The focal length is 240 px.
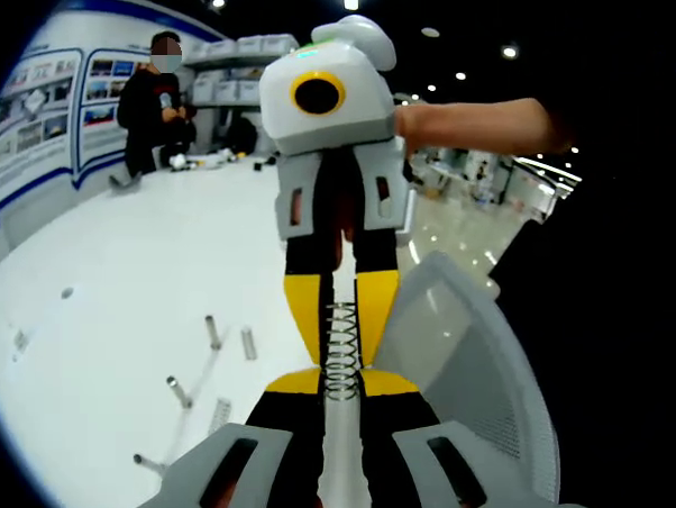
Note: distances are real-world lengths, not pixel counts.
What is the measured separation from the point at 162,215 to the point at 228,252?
0.33 metres

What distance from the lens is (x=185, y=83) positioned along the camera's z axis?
1928mm

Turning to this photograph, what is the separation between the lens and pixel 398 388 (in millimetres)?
84

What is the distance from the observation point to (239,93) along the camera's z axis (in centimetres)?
194.3

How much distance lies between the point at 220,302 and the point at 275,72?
1.176 ft

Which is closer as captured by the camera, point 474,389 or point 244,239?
point 474,389

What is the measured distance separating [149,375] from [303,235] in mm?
289

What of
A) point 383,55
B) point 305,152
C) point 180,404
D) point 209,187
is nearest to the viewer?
point 383,55

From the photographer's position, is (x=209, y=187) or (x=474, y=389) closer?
(x=474, y=389)

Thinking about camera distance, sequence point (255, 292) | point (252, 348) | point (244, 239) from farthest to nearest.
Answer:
point (244, 239)
point (255, 292)
point (252, 348)

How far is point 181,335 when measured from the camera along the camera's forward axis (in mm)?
279

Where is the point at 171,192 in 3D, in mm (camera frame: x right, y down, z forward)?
(-657, -245, 753)

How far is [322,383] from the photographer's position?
0.10 m

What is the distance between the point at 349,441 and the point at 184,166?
1.41 meters

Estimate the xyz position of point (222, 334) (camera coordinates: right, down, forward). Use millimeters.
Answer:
(-168, 117, 306)

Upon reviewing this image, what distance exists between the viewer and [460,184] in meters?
5.16

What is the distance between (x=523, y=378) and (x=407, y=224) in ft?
0.66

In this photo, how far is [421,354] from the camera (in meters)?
0.32

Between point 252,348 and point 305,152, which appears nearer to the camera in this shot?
point 305,152

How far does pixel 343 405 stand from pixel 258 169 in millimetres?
1253

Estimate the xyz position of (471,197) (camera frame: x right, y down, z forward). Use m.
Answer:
(3.298, -1.412, 5.144)

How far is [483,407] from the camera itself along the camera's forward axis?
181 mm

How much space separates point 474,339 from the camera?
9.68 inches
